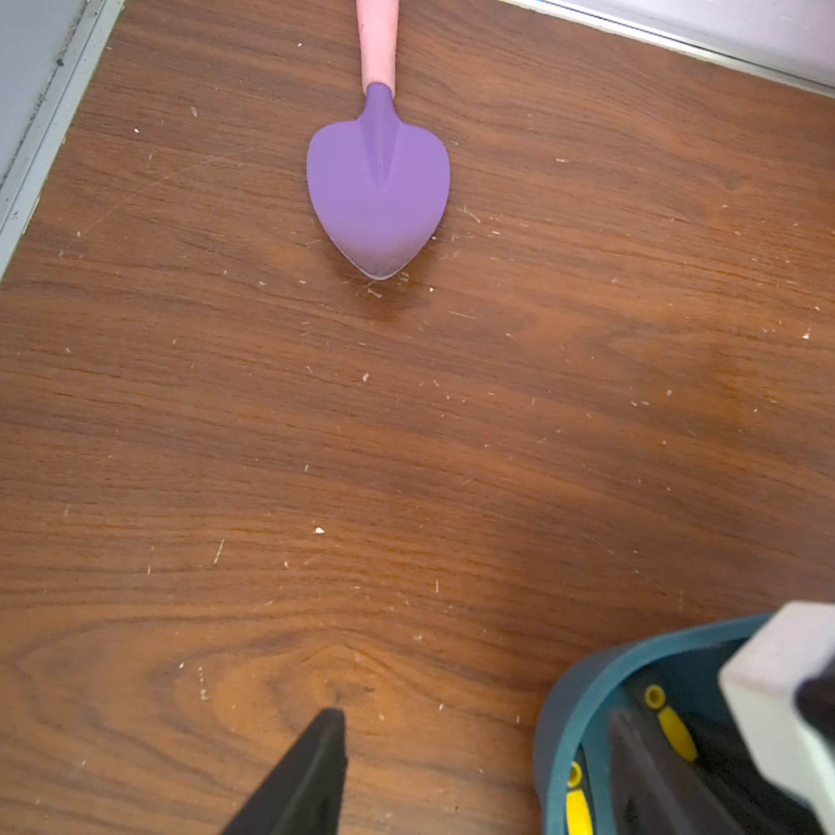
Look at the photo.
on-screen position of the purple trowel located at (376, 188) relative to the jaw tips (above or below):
above
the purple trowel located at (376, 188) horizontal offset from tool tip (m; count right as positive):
-0.049
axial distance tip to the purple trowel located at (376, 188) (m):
0.211
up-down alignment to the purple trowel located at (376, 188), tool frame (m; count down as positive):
-0.092
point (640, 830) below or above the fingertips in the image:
below
